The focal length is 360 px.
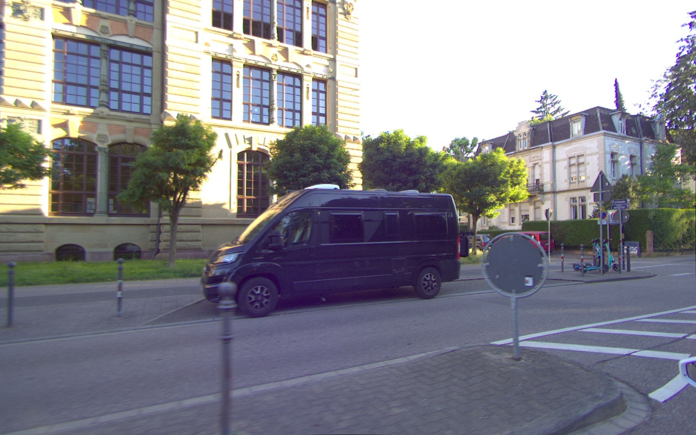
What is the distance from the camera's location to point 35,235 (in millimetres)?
15468

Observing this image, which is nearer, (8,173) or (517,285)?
(517,285)

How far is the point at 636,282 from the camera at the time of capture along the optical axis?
1043cm

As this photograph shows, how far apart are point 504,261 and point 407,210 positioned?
4.51 metres

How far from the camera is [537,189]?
37.6m

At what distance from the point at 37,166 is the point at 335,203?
1075 cm

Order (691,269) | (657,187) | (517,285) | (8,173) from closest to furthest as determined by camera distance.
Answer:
(517,285)
(8,173)
(691,269)
(657,187)

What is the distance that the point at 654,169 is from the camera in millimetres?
32658

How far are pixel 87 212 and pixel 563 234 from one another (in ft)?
106

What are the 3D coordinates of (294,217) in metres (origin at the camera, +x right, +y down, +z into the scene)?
(-1.43, -0.06, 9.12)

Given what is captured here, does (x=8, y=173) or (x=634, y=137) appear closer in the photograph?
(x=8, y=173)

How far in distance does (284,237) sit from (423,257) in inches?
135

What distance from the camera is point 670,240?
26012 mm

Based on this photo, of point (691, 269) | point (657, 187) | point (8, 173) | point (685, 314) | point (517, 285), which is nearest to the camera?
point (517, 285)

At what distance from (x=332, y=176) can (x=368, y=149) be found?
318 cm

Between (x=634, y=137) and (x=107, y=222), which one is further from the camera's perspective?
(x=634, y=137)

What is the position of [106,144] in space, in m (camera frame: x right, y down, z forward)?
(-11.76, -3.50, 17.22)

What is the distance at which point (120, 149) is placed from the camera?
20275mm

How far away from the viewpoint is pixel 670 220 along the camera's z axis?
2598 cm

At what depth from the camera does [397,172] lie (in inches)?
622

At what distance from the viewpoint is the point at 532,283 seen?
3.73 m

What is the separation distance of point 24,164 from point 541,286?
1603 cm

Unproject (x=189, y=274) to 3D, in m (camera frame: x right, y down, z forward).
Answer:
(-5.31, 1.74, 11.76)
